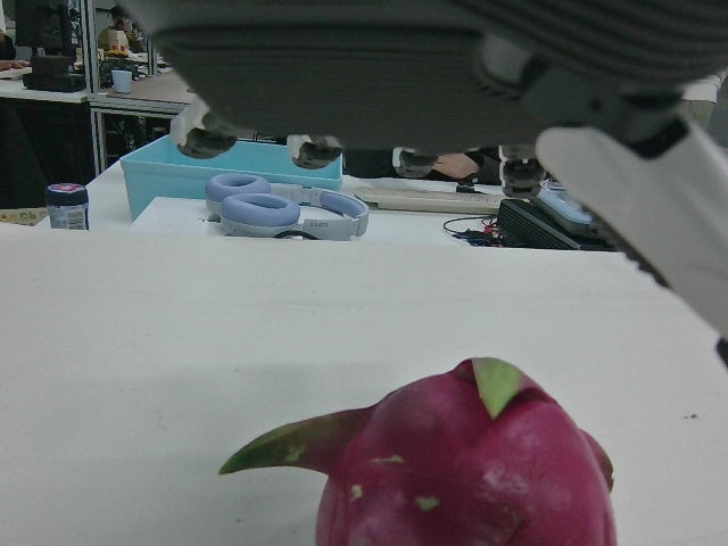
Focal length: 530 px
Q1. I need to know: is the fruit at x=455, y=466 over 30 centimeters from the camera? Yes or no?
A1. No

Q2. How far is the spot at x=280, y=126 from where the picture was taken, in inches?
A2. Approximately 3.8 inches.

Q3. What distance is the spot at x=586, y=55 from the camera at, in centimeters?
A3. Around 6.6 centimeters.

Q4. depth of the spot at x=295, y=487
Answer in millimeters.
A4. 263 millimeters or so.

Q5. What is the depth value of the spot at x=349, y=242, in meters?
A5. 0.593 meters from the camera.

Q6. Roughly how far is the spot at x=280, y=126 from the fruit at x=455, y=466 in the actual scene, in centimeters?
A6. It's about 10.4 centimeters.

